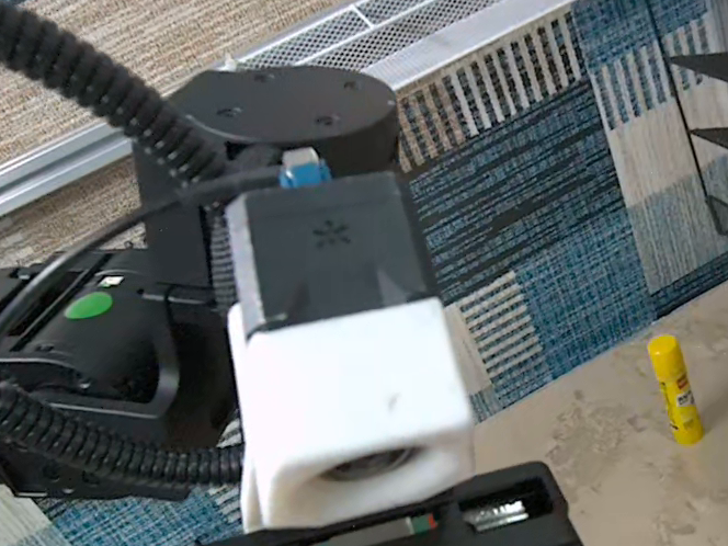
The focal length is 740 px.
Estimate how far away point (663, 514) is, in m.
0.599
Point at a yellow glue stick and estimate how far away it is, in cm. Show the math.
Pixel: (666, 352)
Edges: (660, 335), (691, 444)
Apparent size = √((691 − 660)² + (444 − 335)²) = 113 px
Real size ≈ 10.1 cm
Depth = focal length × real size / apparent size = 740 × 10.1 / 113 = 66.1 cm
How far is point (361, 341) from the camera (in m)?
0.117
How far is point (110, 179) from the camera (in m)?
0.639
